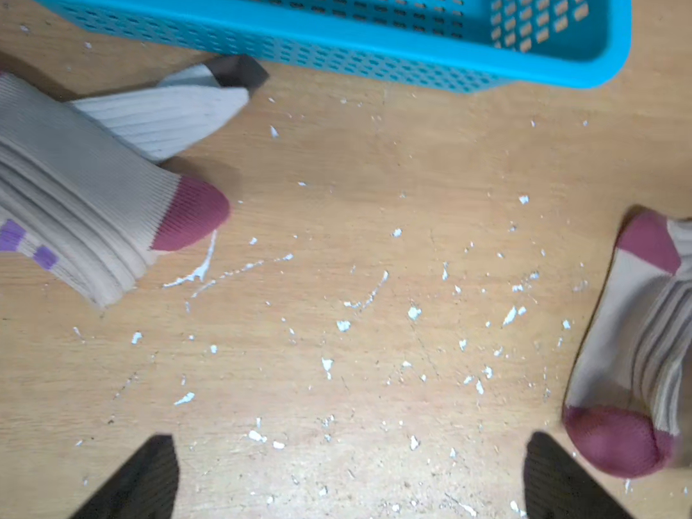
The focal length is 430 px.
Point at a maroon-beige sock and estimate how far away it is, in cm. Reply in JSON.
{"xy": [6, 175], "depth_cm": 22.0}
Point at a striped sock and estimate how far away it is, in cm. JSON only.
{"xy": [186, 111], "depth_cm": 26.7}
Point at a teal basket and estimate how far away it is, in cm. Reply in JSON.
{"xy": [412, 43], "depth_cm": 20.6}
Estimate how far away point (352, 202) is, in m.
0.299
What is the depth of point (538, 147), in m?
0.334
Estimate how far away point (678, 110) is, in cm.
36.7
